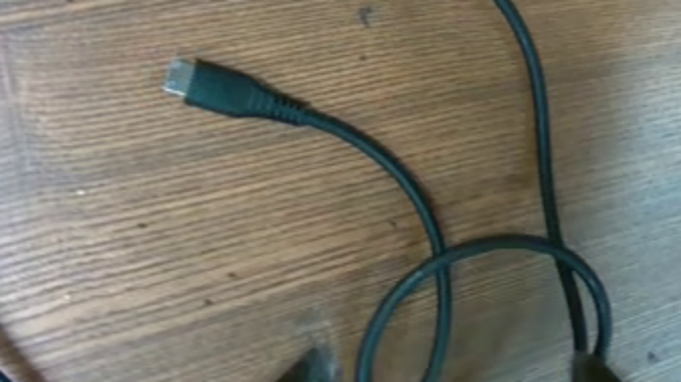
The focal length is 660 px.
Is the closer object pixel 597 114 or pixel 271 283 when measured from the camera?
pixel 271 283

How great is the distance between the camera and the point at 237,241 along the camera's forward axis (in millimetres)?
236

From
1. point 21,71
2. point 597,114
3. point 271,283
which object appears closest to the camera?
point 21,71

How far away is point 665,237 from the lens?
0.919 feet

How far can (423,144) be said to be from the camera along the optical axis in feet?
0.82

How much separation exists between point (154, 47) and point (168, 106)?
0.064ft

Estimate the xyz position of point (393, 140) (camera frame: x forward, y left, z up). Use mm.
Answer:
(247, -20, 19)

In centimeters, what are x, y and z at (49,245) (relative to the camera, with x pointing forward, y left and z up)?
(22.4, 8.8, -1.6)

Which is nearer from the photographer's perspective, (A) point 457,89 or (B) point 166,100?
(B) point 166,100

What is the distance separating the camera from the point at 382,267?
0.818 ft

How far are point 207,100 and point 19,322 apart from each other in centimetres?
8.8

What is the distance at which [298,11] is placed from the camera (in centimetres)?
23.6

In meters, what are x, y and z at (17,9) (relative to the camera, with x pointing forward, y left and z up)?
(0.217, 0.097, 0.056)

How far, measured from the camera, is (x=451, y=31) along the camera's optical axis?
250 mm

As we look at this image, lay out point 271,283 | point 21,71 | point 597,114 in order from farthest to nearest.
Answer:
point 597,114 → point 271,283 → point 21,71

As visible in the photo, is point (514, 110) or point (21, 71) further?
point (514, 110)

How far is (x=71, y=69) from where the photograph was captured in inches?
8.72

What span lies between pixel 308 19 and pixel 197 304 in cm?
10.5

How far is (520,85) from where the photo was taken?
0.847 ft

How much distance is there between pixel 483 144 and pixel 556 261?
59 mm

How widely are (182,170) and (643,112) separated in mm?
192

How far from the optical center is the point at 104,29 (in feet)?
0.73

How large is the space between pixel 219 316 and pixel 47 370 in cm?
5.2
